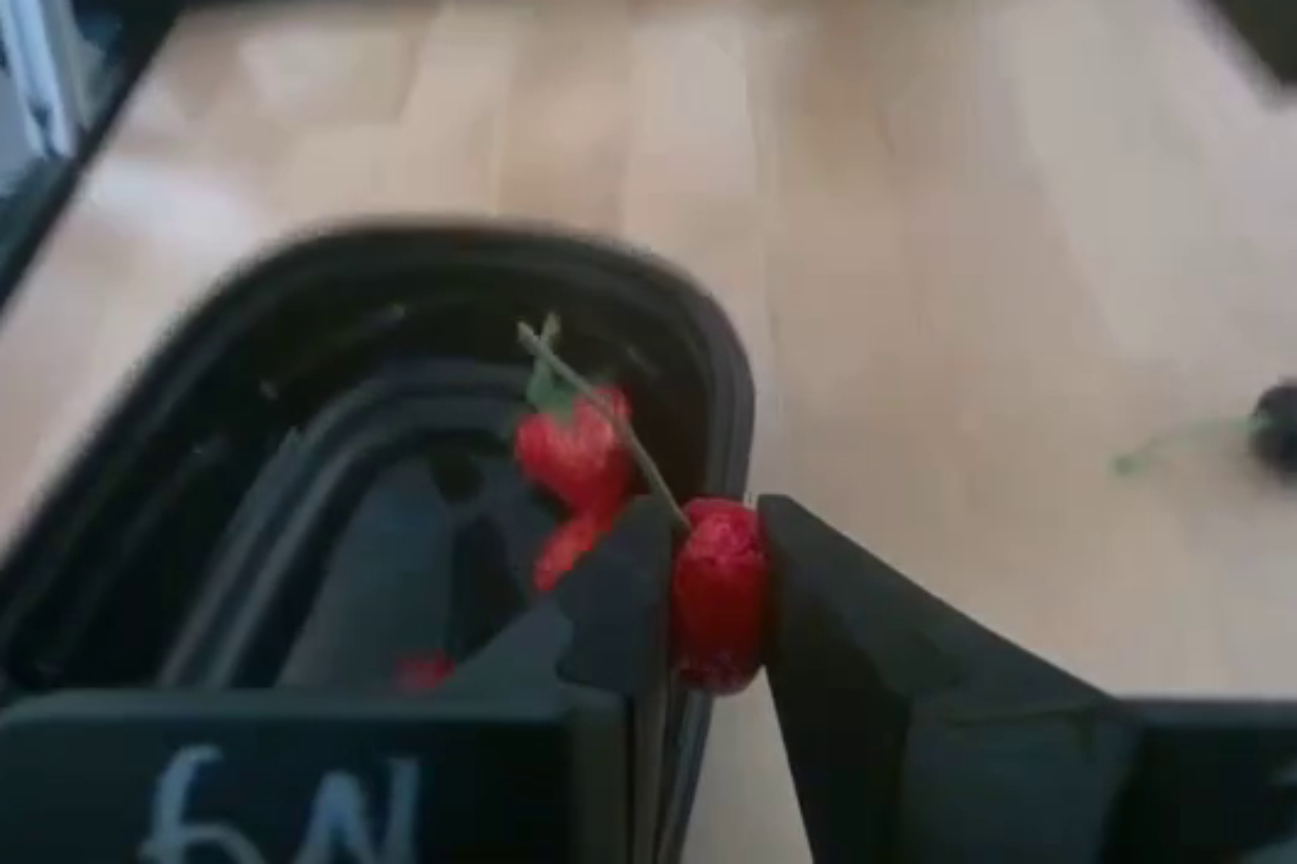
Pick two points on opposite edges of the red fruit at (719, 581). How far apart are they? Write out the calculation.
Actual span ≈ 2.3 cm
Edge pixels: (719, 500), (719, 691)
Span in pixels = 691 - 500 = 191 px
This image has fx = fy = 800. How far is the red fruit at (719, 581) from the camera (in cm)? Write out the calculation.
Distance from the camera = focal length × actual span / span in pixels = 800 × 2.3 / 191 = 9.6 cm
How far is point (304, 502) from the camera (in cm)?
22.1
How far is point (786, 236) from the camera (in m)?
0.268
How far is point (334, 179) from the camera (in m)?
0.318
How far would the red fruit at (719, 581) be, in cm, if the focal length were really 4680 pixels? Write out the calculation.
Distance from the camera = focal length × actual span / span in pixels = 4680 × 2.3 / 191 = 56.4 cm
